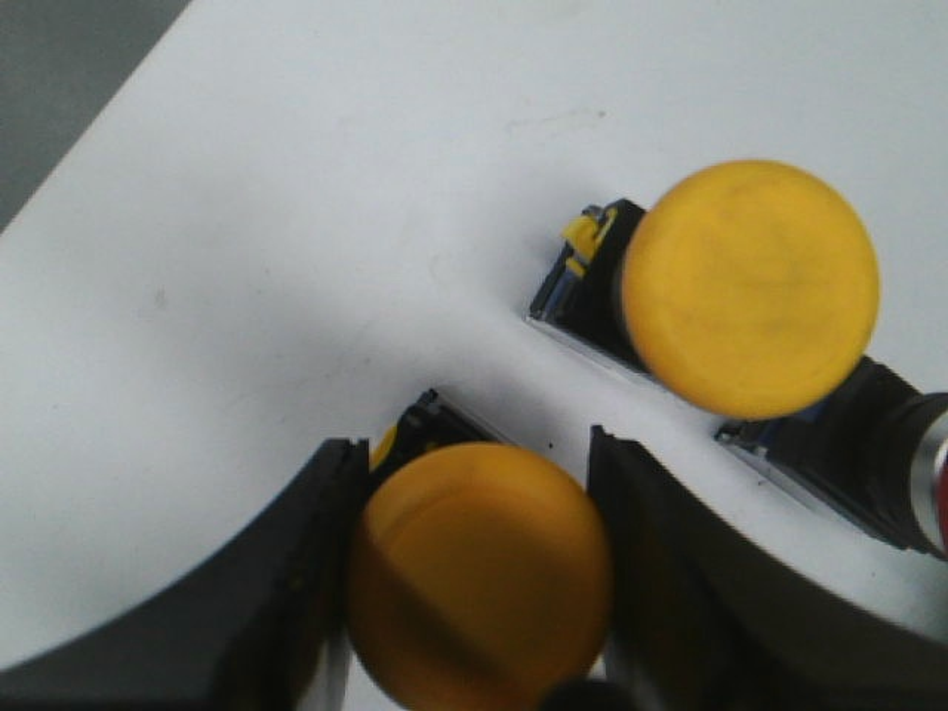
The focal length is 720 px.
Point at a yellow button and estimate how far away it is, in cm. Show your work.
Location: (482, 571)
Opposite edges: (348, 576), (611, 576)
Size in pixels = 611 - 348 = 263 px
Actual size ≈ 3.8 cm
Distance = focal length × actual size / size in pixels = 720 × 3.8 / 263 = 10.4 cm
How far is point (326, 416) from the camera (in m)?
0.171
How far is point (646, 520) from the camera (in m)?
0.097
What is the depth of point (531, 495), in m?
0.105
